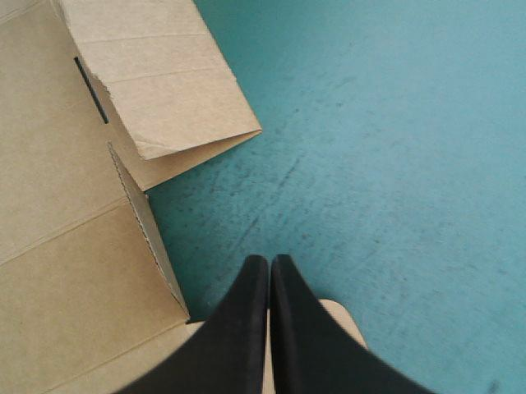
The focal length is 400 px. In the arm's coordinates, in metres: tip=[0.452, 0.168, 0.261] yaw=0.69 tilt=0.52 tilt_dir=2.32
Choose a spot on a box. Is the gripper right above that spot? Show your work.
Box: at (66, 272)
Where the gripper would land: (269, 260)
Error right in the picture ~ -0.148 m
Error up in the picture ~ -0.011 m
Picture right, in the arm's axes = (cos(yaw), sin(yaw)) = (cos(0.69), sin(0.69)) = (0.771, 0.637)
Picture up, in the arm's axes = (-sin(yaw), cos(yaw)) = (-0.637, 0.771)
Move = error right * picture right + error up * picture up = -0.148 * (0.771, 0.637) + (-0.011) * (-0.637, 0.771) = (-0.107, -0.103) m
Target = tip + move = (0.452, 0.168) + (-0.107, -0.103) = (0.345, 0.065) m
Length of the move = sqrt((-0.107)**2 + (-0.103)**2) = 0.149 m
Lined up (within 0.02 m)? 0.149 >= 0.02, so no
